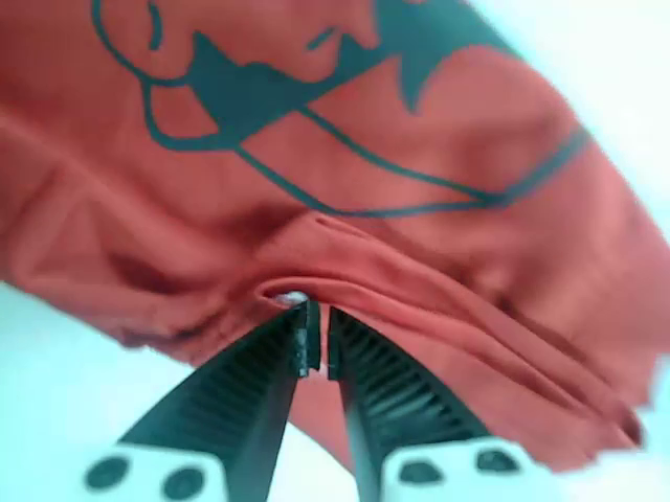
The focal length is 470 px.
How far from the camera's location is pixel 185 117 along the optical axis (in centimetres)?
12.8

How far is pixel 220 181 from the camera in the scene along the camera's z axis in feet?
0.438

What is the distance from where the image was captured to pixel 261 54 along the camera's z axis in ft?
0.403

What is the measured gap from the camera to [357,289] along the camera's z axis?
0.140 metres

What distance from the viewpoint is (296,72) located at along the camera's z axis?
124mm

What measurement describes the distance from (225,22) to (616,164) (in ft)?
0.375

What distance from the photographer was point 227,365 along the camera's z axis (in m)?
0.104

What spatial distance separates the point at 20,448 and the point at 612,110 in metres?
0.233

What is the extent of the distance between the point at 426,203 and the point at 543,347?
59 millimetres

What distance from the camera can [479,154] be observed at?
13.1 centimetres

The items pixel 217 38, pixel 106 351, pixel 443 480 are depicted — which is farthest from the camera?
pixel 106 351

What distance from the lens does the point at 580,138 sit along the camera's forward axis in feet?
0.428

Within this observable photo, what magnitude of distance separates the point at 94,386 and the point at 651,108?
19.7cm

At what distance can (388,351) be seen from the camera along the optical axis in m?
0.112

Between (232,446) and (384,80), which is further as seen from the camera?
(384,80)

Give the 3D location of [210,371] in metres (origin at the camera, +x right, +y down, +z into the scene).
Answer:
(-0.029, 0.026, 0.102)

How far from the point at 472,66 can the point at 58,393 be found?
0.175 metres

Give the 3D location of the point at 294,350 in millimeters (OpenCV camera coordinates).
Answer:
(-13, 25, 117)

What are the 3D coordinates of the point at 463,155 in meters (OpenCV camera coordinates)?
(0.033, -0.027, 0.131)

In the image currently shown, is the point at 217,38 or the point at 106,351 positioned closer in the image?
the point at 217,38

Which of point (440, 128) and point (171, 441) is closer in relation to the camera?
point (171, 441)

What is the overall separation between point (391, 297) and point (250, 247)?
0.044 m

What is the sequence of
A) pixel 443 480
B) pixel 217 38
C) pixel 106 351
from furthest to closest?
pixel 106 351, pixel 217 38, pixel 443 480
